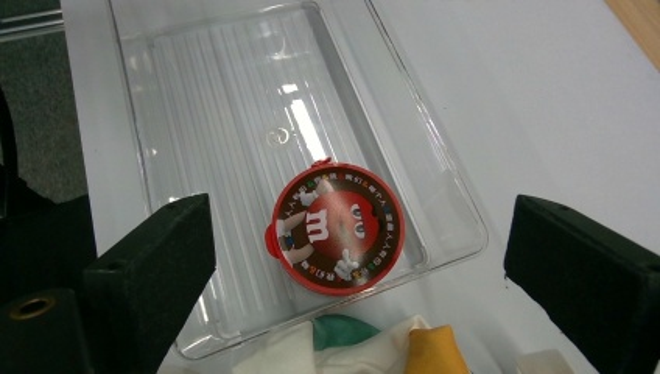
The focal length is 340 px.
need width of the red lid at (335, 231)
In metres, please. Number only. 0.063
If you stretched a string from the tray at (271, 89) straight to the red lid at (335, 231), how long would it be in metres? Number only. 0.161
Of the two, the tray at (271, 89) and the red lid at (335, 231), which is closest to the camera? red lid
